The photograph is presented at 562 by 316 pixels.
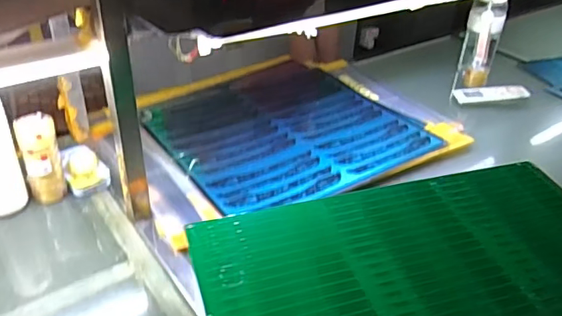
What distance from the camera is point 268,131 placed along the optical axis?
3.203 ft

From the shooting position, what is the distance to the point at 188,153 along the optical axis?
2.970 ft

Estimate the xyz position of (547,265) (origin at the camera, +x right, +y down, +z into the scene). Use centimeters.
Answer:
(30.6, 12.4, 59.4)

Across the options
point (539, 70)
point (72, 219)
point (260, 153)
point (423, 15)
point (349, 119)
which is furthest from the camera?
point (423, 15)

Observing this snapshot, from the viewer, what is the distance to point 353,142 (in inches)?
37.34

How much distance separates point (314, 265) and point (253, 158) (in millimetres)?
348

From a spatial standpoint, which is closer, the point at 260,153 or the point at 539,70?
the point at 260,153

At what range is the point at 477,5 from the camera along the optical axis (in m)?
1.143

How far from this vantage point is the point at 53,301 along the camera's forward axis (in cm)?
64.7

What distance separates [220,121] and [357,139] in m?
0.271

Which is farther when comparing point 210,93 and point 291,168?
point 210,93

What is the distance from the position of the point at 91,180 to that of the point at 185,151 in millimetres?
170

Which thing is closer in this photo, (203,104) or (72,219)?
(72,219)

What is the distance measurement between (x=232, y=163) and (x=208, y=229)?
0.939ft

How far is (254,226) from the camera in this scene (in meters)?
0.622

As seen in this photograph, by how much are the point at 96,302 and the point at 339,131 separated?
529 millimetres

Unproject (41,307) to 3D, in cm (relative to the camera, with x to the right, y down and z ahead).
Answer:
(-29.5, 18.4, 63.5)

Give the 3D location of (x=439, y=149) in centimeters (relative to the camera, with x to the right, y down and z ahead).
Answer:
(28.9, -1.5, 94.1)

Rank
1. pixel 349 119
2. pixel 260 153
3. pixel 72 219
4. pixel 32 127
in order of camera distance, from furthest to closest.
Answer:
pixel 349 119 → pixel 260 153 → pixel 72 219 → pixel 32 127

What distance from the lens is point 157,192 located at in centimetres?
81.4

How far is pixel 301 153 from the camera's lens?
3.010 feet

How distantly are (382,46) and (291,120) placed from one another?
1.489 m

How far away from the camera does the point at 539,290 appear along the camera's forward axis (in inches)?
22.16
